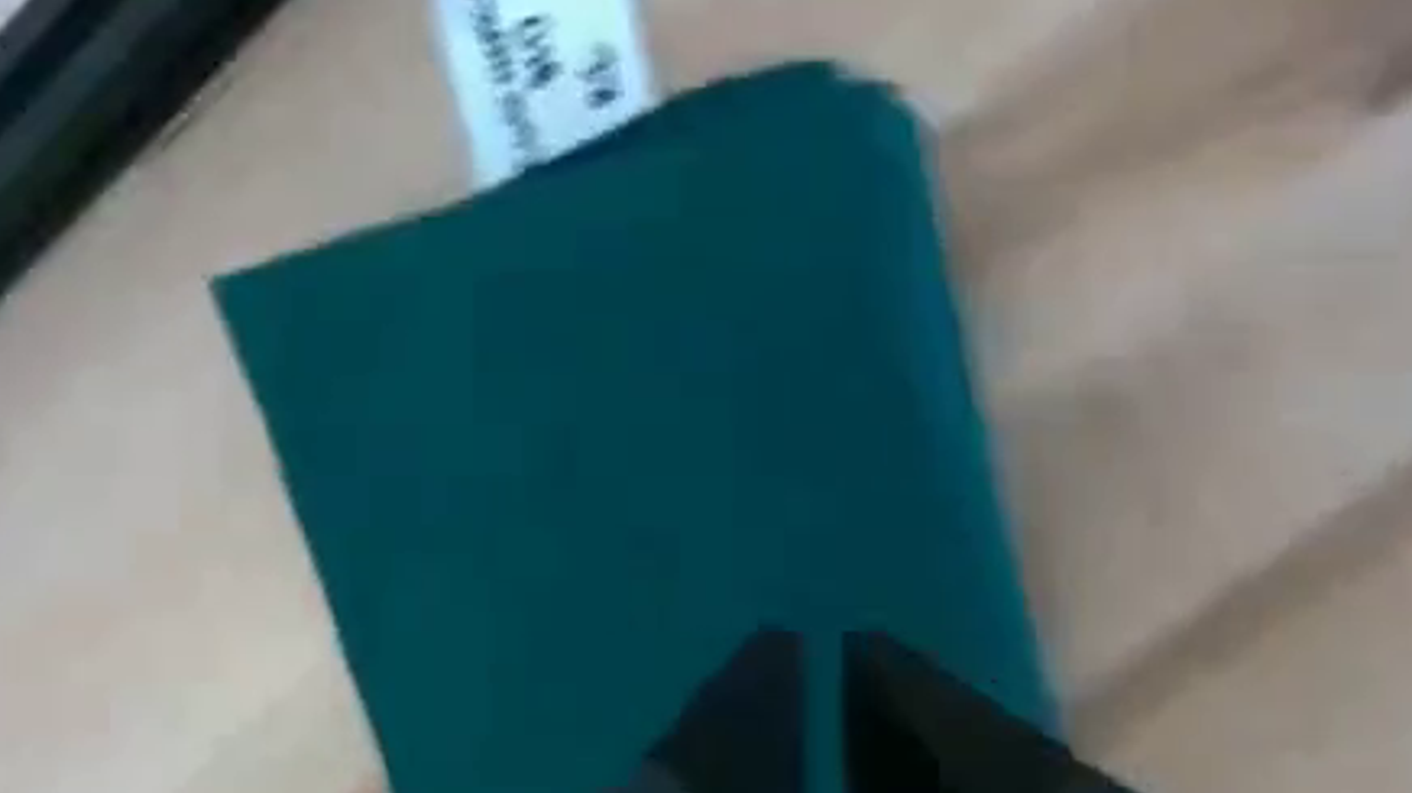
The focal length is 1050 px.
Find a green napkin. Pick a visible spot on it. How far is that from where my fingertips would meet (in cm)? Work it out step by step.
Where the fingertips would meet: at (837, 683), depth: about 11.0 cm
Green napkin: at (613, 380), depth: about 17.0 cm
Ahead = object depth - fingertip depth = 17.0 - 11.0 = 6.0 cm
Right of the fingertips: about -3.1 cm
Down from the fingertips: about -3.8 cm
Straight-line distance = sqrt(ahead^2 + right^2 + down^2) = sqrt(6.0^2 + (-3.1)^2 + (-3.8)^2) = 7.7 cm
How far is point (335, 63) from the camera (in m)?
0.18
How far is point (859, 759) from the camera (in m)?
0.09
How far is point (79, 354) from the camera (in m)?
0.20
